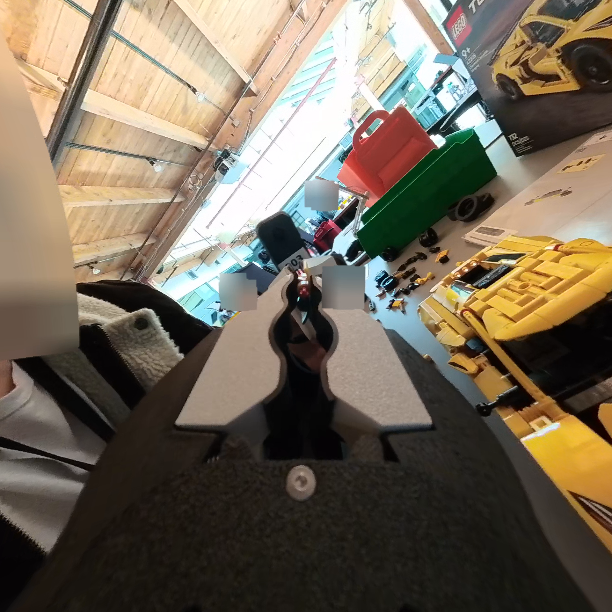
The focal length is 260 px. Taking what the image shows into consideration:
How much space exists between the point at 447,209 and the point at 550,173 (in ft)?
0.656

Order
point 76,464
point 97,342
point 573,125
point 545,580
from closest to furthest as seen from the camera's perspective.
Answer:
1. point 545,580
2. point 76,464
3. point 97,342
4. point 573,125

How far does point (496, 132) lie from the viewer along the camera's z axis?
718mm

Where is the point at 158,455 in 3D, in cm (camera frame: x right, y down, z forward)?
(-3.3, 3.4, 5.8)

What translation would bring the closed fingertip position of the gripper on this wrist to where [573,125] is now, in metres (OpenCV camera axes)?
(0.382, -0.241, 0.213)

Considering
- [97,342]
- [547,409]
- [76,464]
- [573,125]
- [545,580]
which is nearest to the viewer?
[545,580]

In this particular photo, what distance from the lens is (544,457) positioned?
107 mm

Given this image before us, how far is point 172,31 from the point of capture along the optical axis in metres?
2.845

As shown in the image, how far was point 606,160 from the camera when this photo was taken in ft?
0.926

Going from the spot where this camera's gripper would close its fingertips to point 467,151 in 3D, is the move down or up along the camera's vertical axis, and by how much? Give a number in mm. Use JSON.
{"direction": "up", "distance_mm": 274}

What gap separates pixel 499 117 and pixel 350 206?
107.79 inches

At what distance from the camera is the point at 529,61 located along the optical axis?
35.5cm

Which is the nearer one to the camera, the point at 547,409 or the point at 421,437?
the point at 421,437

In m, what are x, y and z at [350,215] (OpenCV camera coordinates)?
(0.604, -1.232, 3.513)

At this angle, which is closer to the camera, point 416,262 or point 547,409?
point 547,409

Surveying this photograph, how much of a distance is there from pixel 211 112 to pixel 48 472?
5.513m

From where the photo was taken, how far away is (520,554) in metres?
0.044

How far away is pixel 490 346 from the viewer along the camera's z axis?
149mm

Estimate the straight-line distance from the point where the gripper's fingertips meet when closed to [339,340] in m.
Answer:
0.069

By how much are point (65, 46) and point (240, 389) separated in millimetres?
3773

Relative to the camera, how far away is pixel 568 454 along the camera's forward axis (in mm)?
102

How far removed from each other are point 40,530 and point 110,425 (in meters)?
0.089

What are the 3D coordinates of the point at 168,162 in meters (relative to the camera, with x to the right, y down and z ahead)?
(-2.393, -2.493, 4.458)

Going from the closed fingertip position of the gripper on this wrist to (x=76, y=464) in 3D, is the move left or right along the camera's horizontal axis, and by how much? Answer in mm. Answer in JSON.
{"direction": "left", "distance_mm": 207}

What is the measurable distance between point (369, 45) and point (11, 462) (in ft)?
23.158

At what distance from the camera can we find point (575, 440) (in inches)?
4.09
